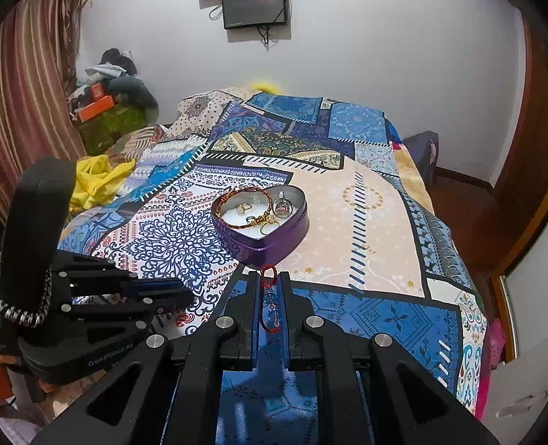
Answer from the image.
Does the camera see the spot at (365, 61) at a greater distance than the spot at (207, 248)?
Answer:
yes
what's the real distance the spot at (346, 115) to the spot at (340, 83)
(in centimeters) Number only.
Answer:
75.4
Estimate how far from the lens the spot at (218, 270) is. (in centimeters) Number only.
Answer:
19.8
Which of the spot at (346, 115) and the spot at (426, 289) is at the front, depth-wise?
Answer:
spot at (426, 289)
